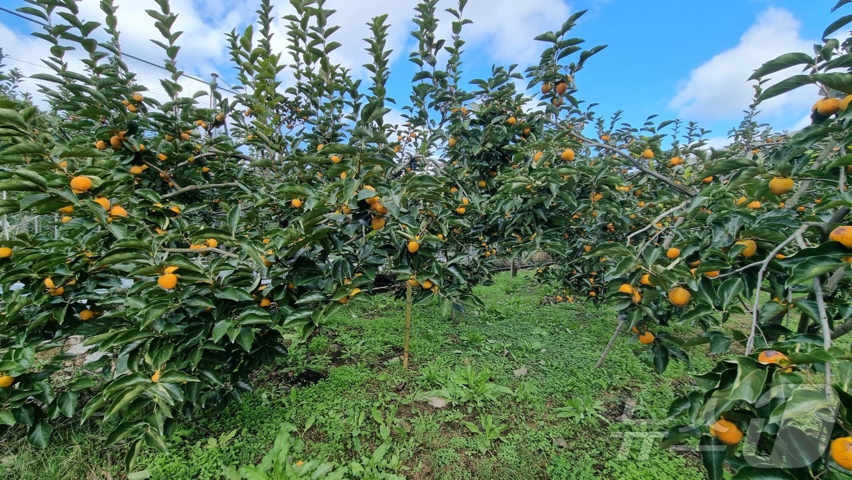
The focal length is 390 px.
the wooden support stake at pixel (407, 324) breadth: 0.04 m.
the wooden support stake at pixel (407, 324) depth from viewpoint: 3.11 m.
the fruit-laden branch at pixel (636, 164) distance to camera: 2.43 m.
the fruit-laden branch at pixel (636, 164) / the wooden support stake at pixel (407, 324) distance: 1.95 m.
